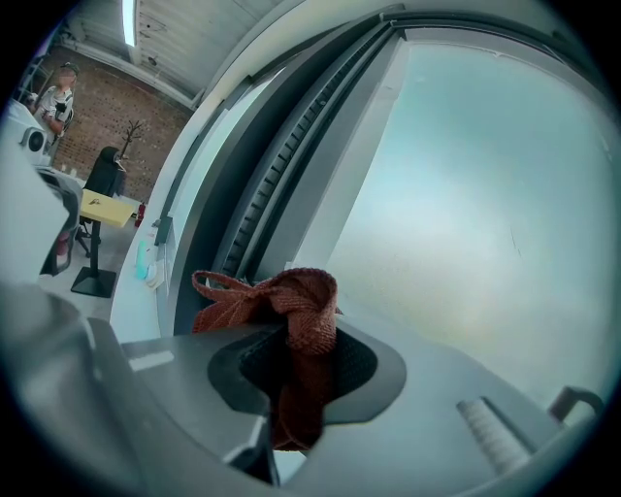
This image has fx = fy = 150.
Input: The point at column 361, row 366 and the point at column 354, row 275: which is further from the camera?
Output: Looks like the point at column 354, row 275.
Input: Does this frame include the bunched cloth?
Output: yes
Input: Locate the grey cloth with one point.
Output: This photo doesn't show any grey cloth.
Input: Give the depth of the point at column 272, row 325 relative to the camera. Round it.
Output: Roughly 8 centimetres.
